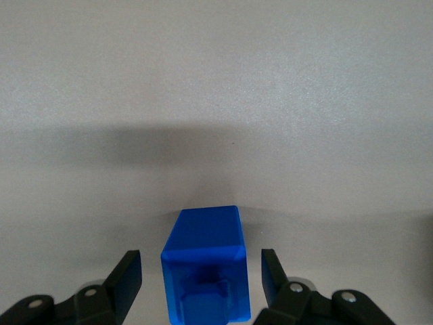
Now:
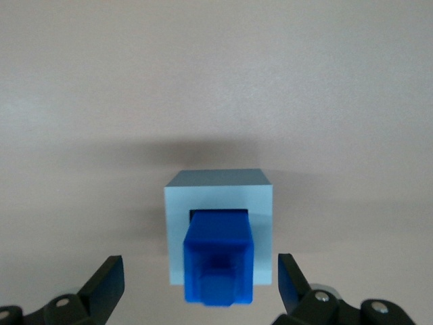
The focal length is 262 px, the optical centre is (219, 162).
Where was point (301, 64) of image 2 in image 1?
out of view
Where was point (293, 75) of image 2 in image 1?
out of view
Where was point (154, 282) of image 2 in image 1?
out of view
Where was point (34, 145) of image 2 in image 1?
[237, 172]
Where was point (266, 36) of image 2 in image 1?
out of view
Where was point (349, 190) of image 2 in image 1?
out of view
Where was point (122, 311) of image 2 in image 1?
out of view
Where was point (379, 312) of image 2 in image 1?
on the gripper
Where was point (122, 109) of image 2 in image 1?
[380, 124]
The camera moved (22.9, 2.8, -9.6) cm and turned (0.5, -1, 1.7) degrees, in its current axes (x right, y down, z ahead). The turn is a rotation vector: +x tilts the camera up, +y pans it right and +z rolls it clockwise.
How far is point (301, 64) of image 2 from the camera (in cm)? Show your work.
In image 1: out of view, so can't triangulate
Estimated depth ≈ 27.6 cm
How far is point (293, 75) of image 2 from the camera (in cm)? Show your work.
In image 1: out of view, so can't triangulate
Estimated depth ≈ 27.8 cm
